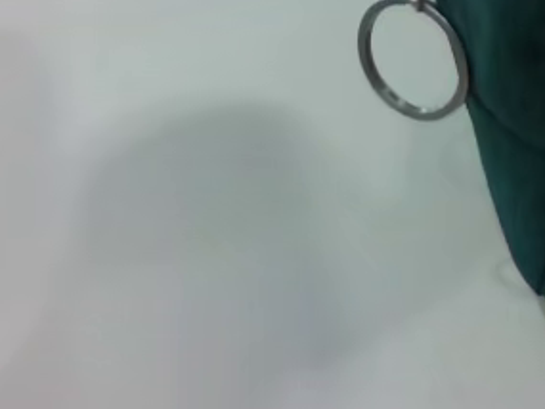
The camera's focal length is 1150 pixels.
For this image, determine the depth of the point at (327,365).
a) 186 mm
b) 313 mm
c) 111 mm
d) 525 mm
b
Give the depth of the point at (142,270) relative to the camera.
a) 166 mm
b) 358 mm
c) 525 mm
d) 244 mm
b
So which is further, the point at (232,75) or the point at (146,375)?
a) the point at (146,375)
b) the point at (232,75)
b
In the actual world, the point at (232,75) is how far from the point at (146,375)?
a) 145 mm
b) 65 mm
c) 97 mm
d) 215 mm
a
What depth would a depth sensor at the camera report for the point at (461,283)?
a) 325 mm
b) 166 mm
a
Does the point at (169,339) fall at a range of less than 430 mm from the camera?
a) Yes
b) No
a
